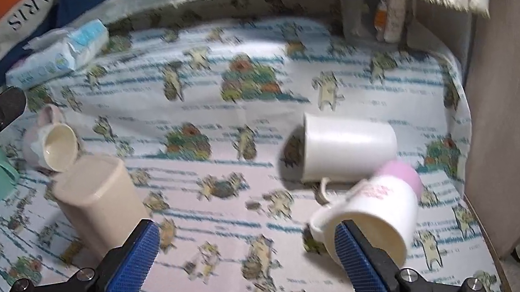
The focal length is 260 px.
Can you estimate how wide the white mug at (343, 149) actually is in cm?
7.3 centimetres or so.

What distance separates the cup at (50, 141) from the camera in cm?
33.9 centimetres.

Calculate the distance from the white mug at (343, 149) to the cup at (50, 141). Report lengths in cm.
~44.7 centimetres

